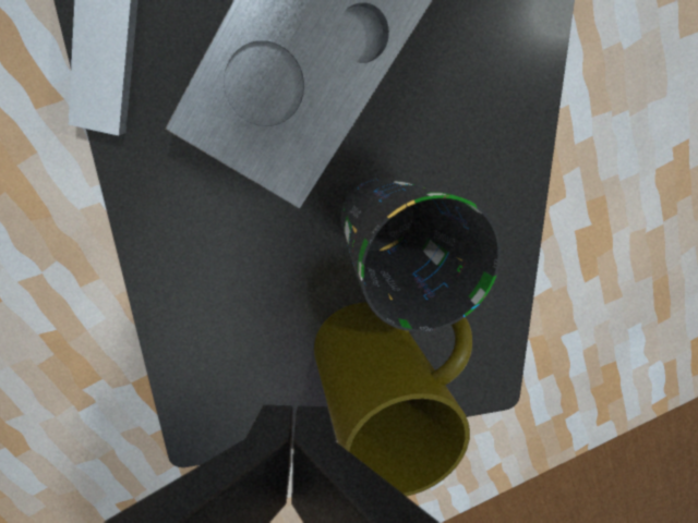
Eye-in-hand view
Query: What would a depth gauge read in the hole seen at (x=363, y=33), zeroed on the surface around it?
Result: approximately 0.011 m
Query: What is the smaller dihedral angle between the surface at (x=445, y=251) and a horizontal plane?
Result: approximately 84°
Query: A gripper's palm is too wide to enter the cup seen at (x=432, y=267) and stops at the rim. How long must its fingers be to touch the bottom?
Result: approximately 0.092 m
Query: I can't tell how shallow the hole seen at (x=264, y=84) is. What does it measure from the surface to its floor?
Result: approximately 0.005 m
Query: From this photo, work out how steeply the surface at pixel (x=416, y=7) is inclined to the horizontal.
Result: approximately 0°
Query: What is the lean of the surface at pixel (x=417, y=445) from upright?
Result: approximately 0°
